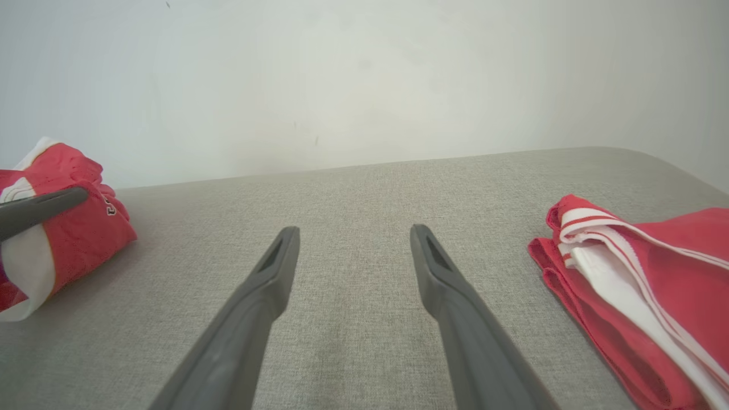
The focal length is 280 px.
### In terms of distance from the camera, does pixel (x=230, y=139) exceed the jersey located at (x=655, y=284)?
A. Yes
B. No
A

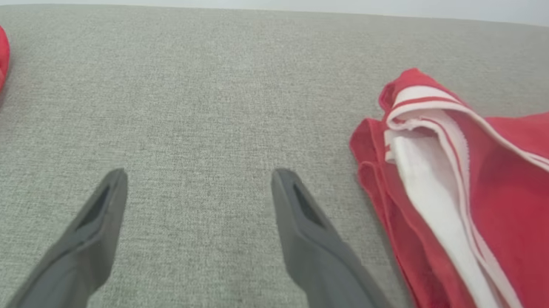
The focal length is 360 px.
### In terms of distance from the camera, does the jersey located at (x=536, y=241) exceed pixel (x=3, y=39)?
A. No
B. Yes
A

